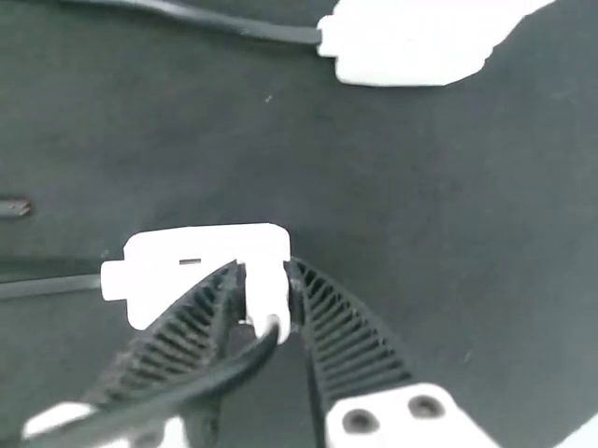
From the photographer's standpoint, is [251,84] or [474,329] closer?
[251,84]

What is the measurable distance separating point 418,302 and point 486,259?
38 mm

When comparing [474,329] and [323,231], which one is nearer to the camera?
[323,231]

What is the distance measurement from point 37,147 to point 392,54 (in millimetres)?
117

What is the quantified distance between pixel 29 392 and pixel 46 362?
1.0cm

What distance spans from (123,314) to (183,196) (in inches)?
1.67

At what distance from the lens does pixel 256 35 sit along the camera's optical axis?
0.140 metres

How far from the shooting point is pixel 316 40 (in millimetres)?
144

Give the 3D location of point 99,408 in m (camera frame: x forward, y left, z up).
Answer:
(0.075, 0.034, -0.033)

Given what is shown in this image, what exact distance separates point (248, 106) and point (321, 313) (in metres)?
0.075

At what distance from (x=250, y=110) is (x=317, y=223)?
0.047m

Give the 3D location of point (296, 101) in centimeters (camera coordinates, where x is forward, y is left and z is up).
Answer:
(14.9, -0.1, 4.1)

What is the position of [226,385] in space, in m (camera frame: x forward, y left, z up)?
(0.087, 0.014, -0.034)

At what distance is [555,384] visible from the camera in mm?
207

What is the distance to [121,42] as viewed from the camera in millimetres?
129

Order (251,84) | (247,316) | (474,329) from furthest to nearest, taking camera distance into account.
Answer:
(474,329), (251,84), (247,316)

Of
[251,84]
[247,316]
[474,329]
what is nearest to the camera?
[247,316]

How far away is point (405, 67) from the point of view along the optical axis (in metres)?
0.152

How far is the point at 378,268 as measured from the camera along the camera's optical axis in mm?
170

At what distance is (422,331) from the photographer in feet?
0.592

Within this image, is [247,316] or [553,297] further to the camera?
[553,297]

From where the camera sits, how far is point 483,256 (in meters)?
0.187

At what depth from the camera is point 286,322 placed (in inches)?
4.64
